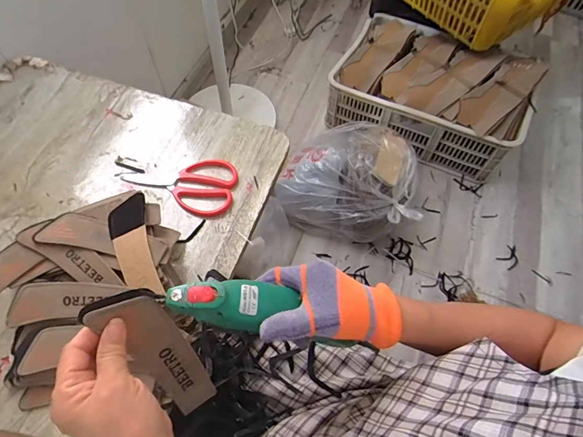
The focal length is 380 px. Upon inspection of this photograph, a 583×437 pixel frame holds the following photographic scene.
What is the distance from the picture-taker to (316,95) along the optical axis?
1465 millimetres

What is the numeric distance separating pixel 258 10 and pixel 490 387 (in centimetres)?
191.2

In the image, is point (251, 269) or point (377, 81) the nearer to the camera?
point (251, 269)

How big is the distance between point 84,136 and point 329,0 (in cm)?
164.0

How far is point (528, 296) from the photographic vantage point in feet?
3.62

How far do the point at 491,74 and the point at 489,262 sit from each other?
22.83 inches

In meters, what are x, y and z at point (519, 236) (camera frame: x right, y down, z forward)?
(0.708, 0.056, 1.199)

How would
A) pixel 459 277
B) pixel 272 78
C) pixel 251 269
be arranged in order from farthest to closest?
pixel 272 78 → pixel 459 277 → pixel 251 269

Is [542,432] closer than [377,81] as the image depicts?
Yes

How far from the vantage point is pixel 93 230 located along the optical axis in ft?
1.62

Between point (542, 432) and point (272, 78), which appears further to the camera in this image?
point (272, 78)

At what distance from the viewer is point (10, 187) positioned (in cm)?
59.9

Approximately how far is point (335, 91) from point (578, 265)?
3.049 ft

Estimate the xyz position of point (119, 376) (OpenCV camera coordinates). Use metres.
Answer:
(-0.129, 0.118, 0.277)

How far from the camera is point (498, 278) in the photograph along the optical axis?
1.13 m

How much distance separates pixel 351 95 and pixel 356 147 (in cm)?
30.5

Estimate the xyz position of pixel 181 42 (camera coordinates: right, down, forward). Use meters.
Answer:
(-0.365, -0.581, 1.227)

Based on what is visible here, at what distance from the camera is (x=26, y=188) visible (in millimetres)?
597

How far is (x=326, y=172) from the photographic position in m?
1.03

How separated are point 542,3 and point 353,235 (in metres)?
0.89

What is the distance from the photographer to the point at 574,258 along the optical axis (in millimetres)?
1191

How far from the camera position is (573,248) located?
3.964 feet

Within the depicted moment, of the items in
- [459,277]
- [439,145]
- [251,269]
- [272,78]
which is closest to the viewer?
[251,269]
